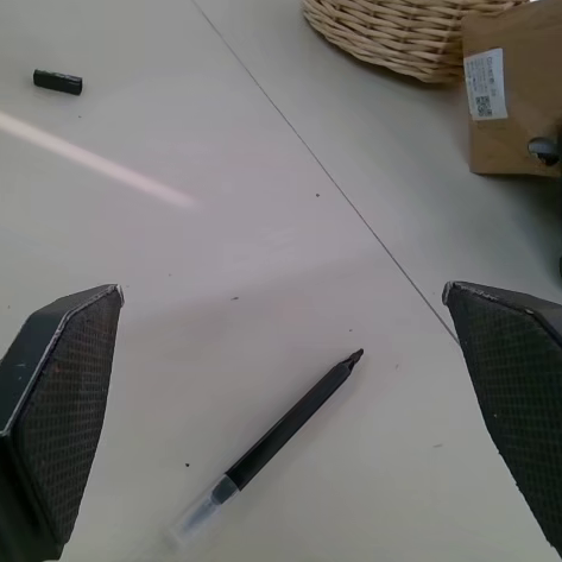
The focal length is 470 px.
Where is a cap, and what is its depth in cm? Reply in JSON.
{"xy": [58, 80], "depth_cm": 32.0}
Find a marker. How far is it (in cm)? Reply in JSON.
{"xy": [282, 431], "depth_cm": 21.9}
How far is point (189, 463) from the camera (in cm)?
20.7
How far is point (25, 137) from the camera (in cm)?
29.5
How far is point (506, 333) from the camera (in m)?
0.080
